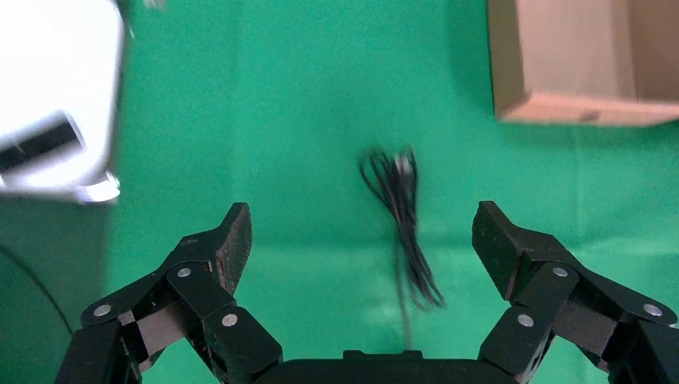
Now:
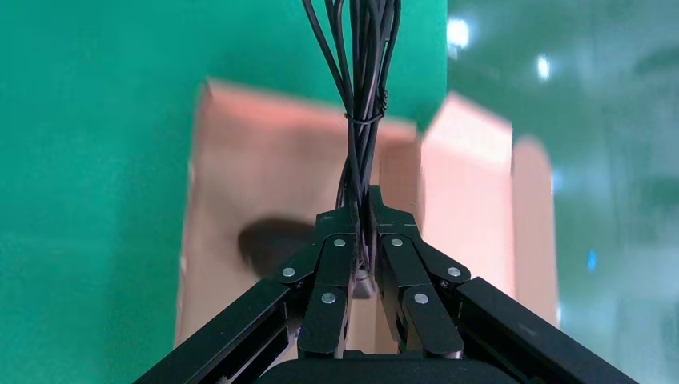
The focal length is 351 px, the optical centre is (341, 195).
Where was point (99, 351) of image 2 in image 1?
[432, 71]
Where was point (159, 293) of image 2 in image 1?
[458, 40]
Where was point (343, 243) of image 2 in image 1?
on the gripper
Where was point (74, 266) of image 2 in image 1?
[411, 20]
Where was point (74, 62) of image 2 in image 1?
out of view
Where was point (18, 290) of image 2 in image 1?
[388, 32]
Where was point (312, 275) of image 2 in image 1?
on the gripper
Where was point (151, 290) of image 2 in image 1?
[453, 37]
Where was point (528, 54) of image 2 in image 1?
out of view
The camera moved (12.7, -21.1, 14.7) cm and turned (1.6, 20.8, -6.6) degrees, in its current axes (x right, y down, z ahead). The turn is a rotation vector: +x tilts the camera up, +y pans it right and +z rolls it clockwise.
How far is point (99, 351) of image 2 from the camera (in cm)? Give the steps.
Match in image 1: (432, 71)
Lens distortion: small
With the camera's turn undone = (432, 71) rotated by (-1.6, -20.8, 6.6) degrees = (315, 89)
Disparity in y = 89 - 351 = -262 px
Pixels from centre = 89 - 195 = -106 px
Depth = (focal length * move down - pixels from centre * move ahead) / disparity = (351 * (-21.1) - (-106) * 14.7) / (-262) = (-7406.1 - (-1558.2)) / (-262) = -5847.9 / (-262) = 22.3 cm
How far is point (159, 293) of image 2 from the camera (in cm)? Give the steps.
Match in image 1: (458, 40)
Lens distortion: small
With the camera's turn undone = (458, 40) rotated by (-1.6, -20.8, 6.6) degrees = (341, 67)
Disparity in y = 67 - 293 = -226 px
Pixels from centre = 67 - 195 = -128 px
Depth = (focal length * move down - pixels from centre * move ahead) / disparity = (351 * (-21.1) - (-128) * 14.7) / (-226) = (-7406.1 - (-1881.6)) / (-226) = -5524.5 / (-226) = 24.4 cm
